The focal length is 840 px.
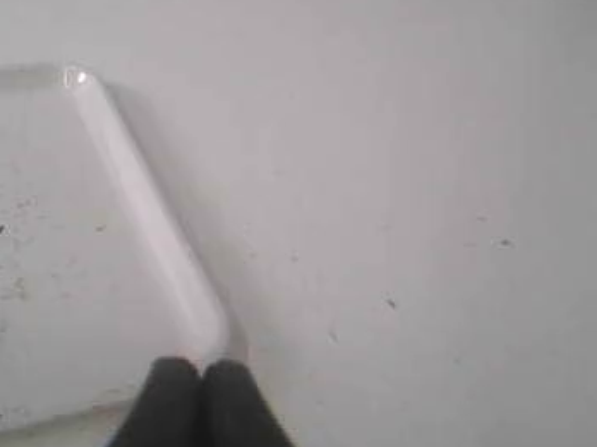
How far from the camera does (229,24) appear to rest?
581 mm

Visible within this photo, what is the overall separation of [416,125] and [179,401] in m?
0.412

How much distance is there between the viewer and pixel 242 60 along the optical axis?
21.33 inches

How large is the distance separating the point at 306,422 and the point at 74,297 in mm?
112

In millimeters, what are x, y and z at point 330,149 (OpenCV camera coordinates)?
(17, -41, 469)

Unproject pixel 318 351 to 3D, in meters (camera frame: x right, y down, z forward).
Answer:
(0.008, 0.052, 0.350)

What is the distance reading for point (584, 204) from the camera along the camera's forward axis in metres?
0.451

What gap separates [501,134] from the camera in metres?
0.498

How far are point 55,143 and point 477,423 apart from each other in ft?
0.838

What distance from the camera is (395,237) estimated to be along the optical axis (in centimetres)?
41.4

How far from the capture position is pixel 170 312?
0.356m

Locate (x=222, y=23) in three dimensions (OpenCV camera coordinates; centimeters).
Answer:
(-5.3, -14.0, 58.2)

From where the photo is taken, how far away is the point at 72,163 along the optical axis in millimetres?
431

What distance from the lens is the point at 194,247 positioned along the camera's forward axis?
0.393 meters

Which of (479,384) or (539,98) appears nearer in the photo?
(479,384)

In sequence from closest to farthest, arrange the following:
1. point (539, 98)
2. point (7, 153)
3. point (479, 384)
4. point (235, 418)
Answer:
point (235, 418) → point (479, 384) → point (7, 153) → point (539, 98)

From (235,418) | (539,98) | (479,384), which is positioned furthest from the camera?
(539,98)

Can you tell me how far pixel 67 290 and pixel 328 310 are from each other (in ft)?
0.371

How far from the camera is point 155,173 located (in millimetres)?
435

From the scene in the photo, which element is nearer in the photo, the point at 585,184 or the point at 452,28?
the point at 585,184

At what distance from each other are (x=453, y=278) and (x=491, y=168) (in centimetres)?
9.8

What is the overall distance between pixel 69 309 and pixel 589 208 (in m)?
0.265

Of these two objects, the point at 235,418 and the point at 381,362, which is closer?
the point at 235,418
